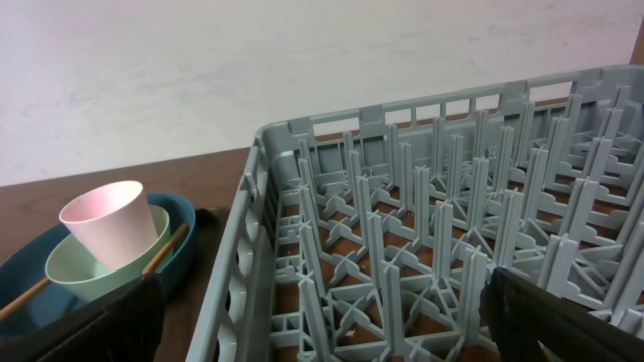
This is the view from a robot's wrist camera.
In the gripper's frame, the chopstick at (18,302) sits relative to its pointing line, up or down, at 5.7 inches down.
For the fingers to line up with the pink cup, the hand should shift 7.9 inches left.
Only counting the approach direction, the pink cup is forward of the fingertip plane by 7.4 inches.
